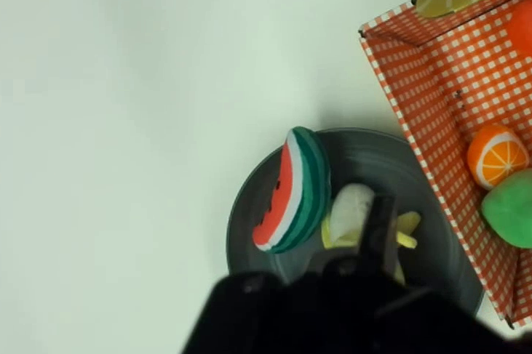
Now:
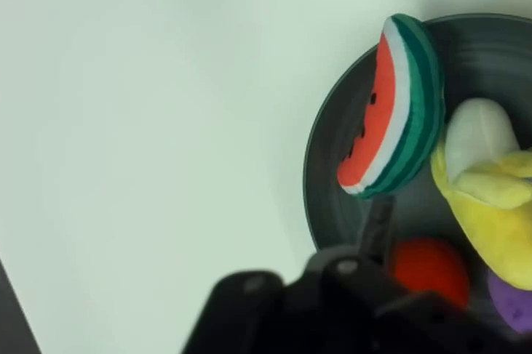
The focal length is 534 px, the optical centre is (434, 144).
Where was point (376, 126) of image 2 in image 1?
[279, 204]
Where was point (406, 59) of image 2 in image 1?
[301, 160]
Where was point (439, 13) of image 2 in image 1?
[327, 124]
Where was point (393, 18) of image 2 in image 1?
[293, 130]
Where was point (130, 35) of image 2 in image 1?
[95, 123]
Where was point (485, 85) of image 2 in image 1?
[363, 173]
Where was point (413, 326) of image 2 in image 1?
on the gripper
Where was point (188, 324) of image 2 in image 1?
[127, 352]
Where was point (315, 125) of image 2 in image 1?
[237, 200]
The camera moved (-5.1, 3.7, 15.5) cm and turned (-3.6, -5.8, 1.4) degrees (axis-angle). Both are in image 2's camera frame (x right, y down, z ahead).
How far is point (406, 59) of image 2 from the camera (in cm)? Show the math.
Match in image 1: (301, 160)
Lens distortion: small
With the camera's turn undone = (301, 160) rotated by (3.6, 5.8, -1.4) degrees = (357, 129)
Parallax in y = 129 - 59 = 70 px
Pixels from centre = 129 - 144 = -15 px
Depth = (focal length · move down - pixels from centre · move ahead) / parallax = (534 · 3.7 - (-15) · 15.5) / 70 = (1975.8 - (-232.5)) / 70 = 2208.3 / 70 = 31.5 cm
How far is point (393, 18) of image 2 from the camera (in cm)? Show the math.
Match in image 1: (293, 130)
Lens distortion: small
With the camera's turn undone = (293, 130) rotated by (3.6, 5.8, -1.4) degrees = (348, 100)
Parallax in y = 100 - 18 = 82 px
Pixels from centre = 100 - 144 = -44 px
Depth = (focal length · move down - pixels from centre · move ahead) / parallax = (534 · 3.7 - (-44) · 15.5) / 82 = (1975.8 - (-682)) / 82 = 2657.8 / 82 = 32.4 cm
